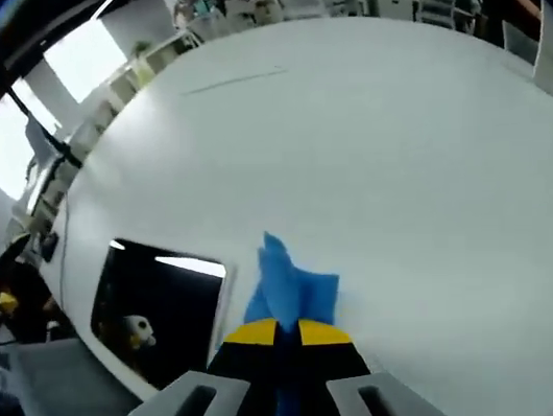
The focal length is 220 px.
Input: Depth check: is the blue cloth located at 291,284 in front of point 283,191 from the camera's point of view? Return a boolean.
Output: True
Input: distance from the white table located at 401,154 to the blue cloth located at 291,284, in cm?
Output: About 19.7 centimeters apart.
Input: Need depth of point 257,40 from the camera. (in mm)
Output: Looks like 597 millimeters.
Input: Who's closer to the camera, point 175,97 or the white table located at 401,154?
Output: The closer one is the white table located at 401,154.
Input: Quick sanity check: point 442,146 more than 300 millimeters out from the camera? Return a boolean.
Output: False
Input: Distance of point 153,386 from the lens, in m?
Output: It's about 0.150 meters away.
